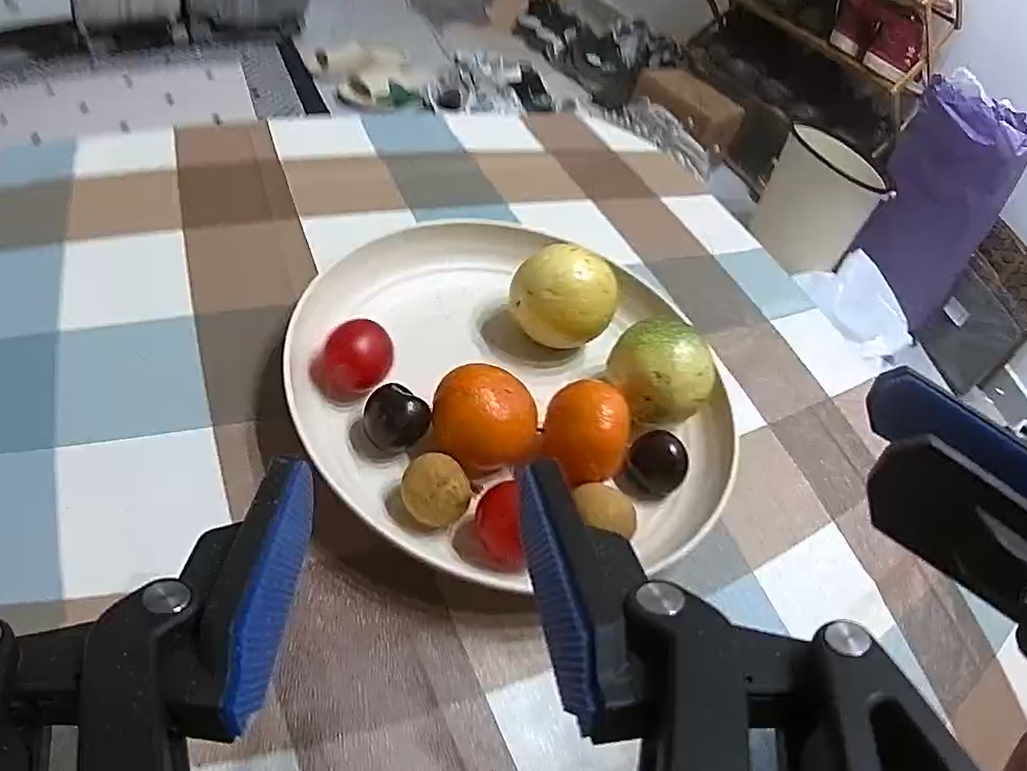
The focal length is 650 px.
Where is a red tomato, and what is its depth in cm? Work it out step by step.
Location: (356, 357)
Edges: (338, 397), (372, 321)
Size in the image = √((372 - 338)² + (397 - 321)²) = 83 px
Actual size ≈ 3.3 cm
Depth = focal length × actual size / size in the image = 650 × 3.3 / 83 = 25.8 cm
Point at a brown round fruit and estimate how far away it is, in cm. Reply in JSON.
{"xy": [601, 504], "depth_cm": 21.4}
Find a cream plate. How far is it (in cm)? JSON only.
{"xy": [437, 281], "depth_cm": 31.5}
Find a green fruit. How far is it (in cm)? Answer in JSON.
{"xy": [658, 362], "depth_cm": 24.9}
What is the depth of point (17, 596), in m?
0.176
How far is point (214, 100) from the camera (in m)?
1.308
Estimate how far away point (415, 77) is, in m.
1.451
